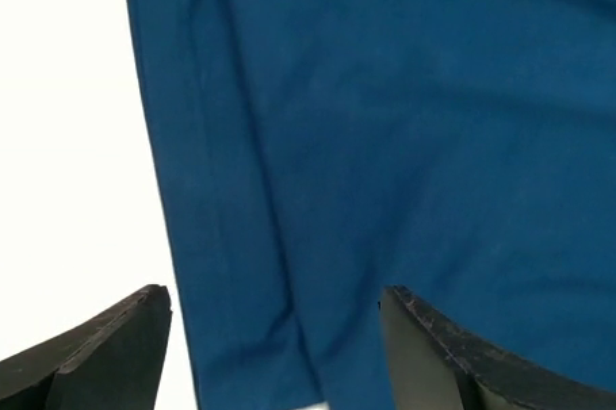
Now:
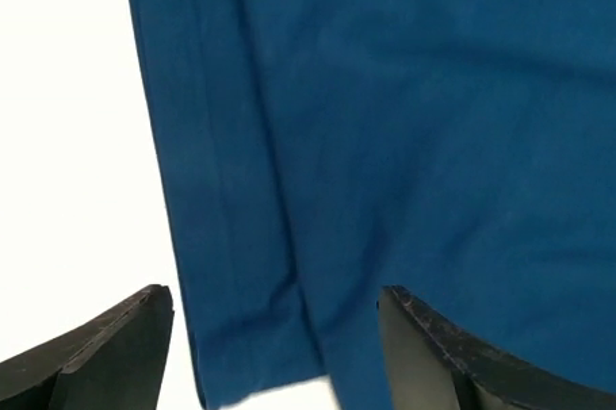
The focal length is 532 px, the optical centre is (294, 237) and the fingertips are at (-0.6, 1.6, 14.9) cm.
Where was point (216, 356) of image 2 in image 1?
[217, 385]
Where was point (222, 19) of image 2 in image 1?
[220, 72]
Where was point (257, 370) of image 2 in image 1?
[257, 397]
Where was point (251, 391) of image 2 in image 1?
out of view
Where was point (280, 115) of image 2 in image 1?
[276, 158]
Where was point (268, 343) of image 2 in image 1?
[267, 371]
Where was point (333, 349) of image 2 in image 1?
[330, 377]
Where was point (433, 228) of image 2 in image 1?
[424, 260]
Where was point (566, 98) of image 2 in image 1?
[548, 135]
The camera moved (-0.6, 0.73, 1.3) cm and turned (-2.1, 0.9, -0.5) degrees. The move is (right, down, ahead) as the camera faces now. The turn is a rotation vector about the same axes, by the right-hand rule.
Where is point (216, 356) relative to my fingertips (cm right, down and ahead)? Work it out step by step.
In image 1: (217, 385)
Lens distortion: small
Without the rotation = (217, 385) rotated by (2.1, -0.9, 0.5) degrees = (208, 364)
Shift in x = 208 - 216 = -8 px, too small to triangulate
Estimated depth ≈ 26.1 cm
Right of the camera = (x - centre x) · depth / focal length = (216 - 294) · 26.1 / 532 = -3.8 cm
Down from the camera = (y - centre y) · depth / focal length = (356 - 237) · 26.1 / 532 = 5.8 cm
From the fingertips = (right, down, depth) - fingertips = (-3.8, 5.8, 26.1) - (-0.6, 1.6, 14.9) = (-3.2, 4.2, 11.2) cm
Is that point where the fingertips would close? no
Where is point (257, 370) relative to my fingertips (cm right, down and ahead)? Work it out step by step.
In image 1: (257, 397)
Lens distortion: small
Without the rotation = (257, 397) rotated by (2.1, -0.9, 0.5) degrees = (248, 376)
Shift in x = 248 - 257 = -9 px, too small to triangulate
Estimated depth ≈ 26.4 cm
Right of the camera = (x - centre x) · depth / focal length = (257 - 294) · 26.4 / 532 = -1.8 cm
Down from the camera = (y - centre y) · depth / focal length = (370 - 237) · 26.4 / 532 = 6.6 cm
From the fingertips = (right, down, depth) - fingertips = (-1.8, 6.6, 26.4) - (-0.6, 1.6, 14.9) = (-1.2, 5.0, 11.5) cm
Is that point where the fingertips would close? no
